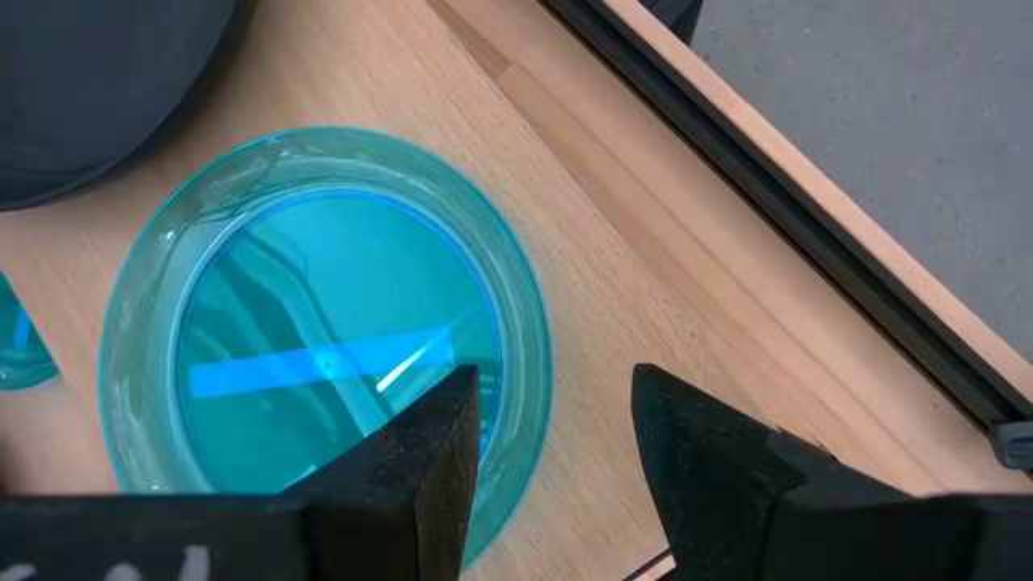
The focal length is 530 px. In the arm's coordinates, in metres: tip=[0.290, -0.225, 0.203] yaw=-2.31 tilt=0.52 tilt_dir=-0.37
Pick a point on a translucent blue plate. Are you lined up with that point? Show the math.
Translucent blue plate: pixel (328, 276)
Spot straight below the gripper: (583, 377)
Offset right in the image ≈ -0.086 m
Offset up in the image ≈ 0.034 m
Image right, in the arm's axes = (cos(yaw), sin(yaw)) = (cos(-2.31), sin(-2.31)) = (-0.674, -0.739)
Image up, in the arm's axes = (-sin(yaw), cos(yaw)) = (0.739, -0.674)
Move = offset right · image right + offset up · image up = -0.086 · (-0.674, -0.739) + 0.034 · (0.739, -0.674) = (0.083, 0.041) m
New position = tip + move = (0.290, -0.225) + (0.083, 0.041) = (0.373, -0.184) m
Length of the move = √(0.083² + 0.041²) = 0.093 m
Lined up (within 0.02 m)? 0.093 ≥ 0.02, so no
